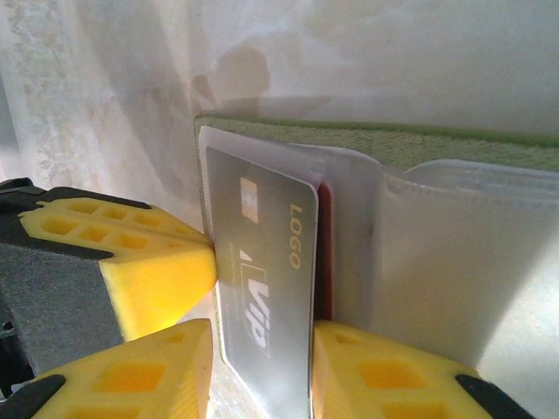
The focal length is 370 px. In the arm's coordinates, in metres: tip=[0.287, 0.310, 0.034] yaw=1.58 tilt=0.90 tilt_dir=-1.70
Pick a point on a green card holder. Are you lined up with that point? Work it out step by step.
Green card holder: pixel (381, 138)
Spot straight below the gripper: (286, 323)
Offset right in the picture ≈ 0.014 m
Offset up in the picture ≈ 0.050 m
Picture right, in the arm's axes = (cos(yaw), sin(yaw)) = (cos(1.58), sin(1.58)) = (-0.009, 1.000)
Picture up, in the arm's axes = (-sin(yaw), cos(yaw)) = (-1.000, -0.009)
Move = offset right × picture right + offset up × picture up = 0.014 × (-0.009, 1.000) + 0.050 × (-1.000, -0.009) = (-0.050, 0.014) m
New position = tip + move = (0.287, 0.310) + (-0.050, 0.014) = (0.237, 0.324) m
Length of the move = √((-0.050)² + 0.014²) = 0.052 m
Lined up (within 0.02 m)? 0.052 ≥ 0.02, so no
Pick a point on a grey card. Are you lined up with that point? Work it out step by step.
Grey card: pixel (264, 250)
Spot straight below the gripper: (286, 323)
Offset right in the picture ≈ -0.012 m
Offset up in the picture ≈ 0.016 m
Picture right, in the arm's axes = (cos(yaw), sin(yaw)) = (cos(1.58), sin(1.58)) = (-0.009, 1.000)
Picture up, in the arm's axes = (-sin(yaw), cos(yaw)) = (-1.000, -0.009)
Move = offset right × picture right + offset up × picture up = -0.012 × (-0.009, 1.000) + 0.016 × (-1.000, -0.009) = (-0.016, -0.012) m
New position = tip + move = (0.287, 0.310) + (-0.016, -0.012) = (0.271, 0.298) m
Length of the move = √((-0.016)² + (-0.012)²) = 0.02000 m
Lined up (within 0.02 m)? 0.02000 ≥ 0.02, so no
